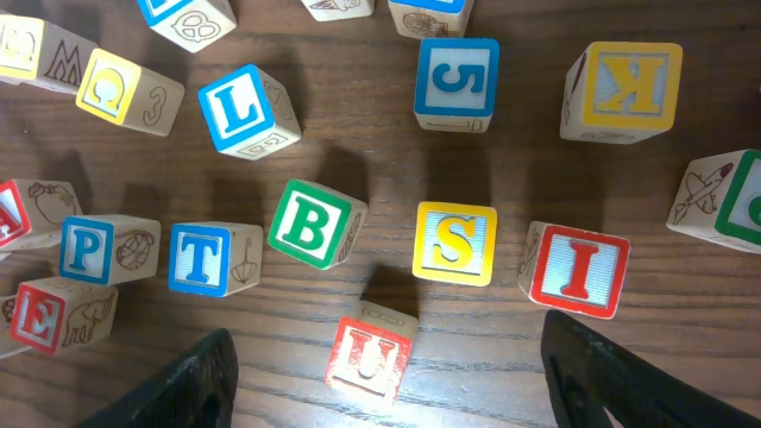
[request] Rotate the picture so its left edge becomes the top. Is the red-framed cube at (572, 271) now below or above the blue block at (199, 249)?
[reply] below
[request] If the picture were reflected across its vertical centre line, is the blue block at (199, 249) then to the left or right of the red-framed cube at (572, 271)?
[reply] right
